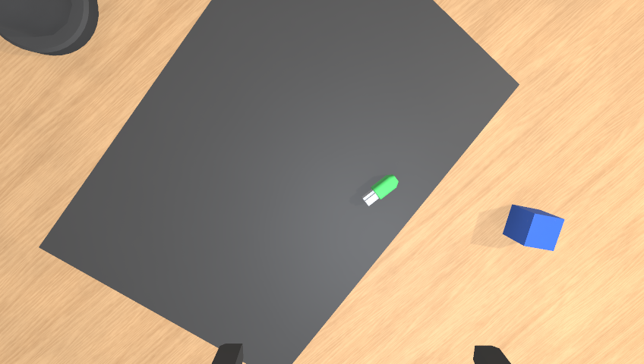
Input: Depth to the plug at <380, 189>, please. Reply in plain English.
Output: Approximately 387 millimetres.
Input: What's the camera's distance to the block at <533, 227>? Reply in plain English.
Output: The camera is 393 millimetres from the block at <533, 227>.
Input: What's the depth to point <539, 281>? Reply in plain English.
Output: It's about 456 millimetres away.
